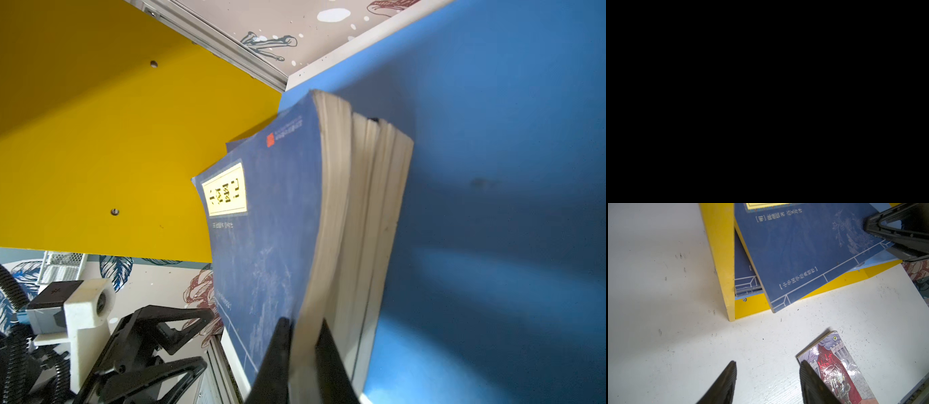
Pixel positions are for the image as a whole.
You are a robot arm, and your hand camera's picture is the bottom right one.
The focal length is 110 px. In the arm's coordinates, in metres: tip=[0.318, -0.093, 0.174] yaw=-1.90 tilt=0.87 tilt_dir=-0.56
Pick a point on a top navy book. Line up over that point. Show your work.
Top navy book: at (799, 255)
Going straight down, the gripper lands at: (747, 356)
Gap right in the image ≈ 0.035 m
Gap up in the image ≈ 0.103 m
Image right, in the arm's axes = (cos(yaw), sin(yaw)) = (cos(-1.90), sin(-1.90)) = (-0.323, -0.946)
Image up, in the arm's axes = (-sin(yaw), cos(yaw)) = (0.946, -0.323)
Move = gap right × image right + gap up × image up = 0.035 × (-0.323, -0.946) + 0.103 × (0.946, -0.323) = (0.086, -0.066) m
New position = tip + move = (0.318, -0.093) + (0.086, -0.066) = (0.404, -0.159) m
Length of the move = √(0.086² + (-0.066)²) = 0.108 m
Lined up before the move (within 0.02 m)? 0.108 ≥ 0.02, so no
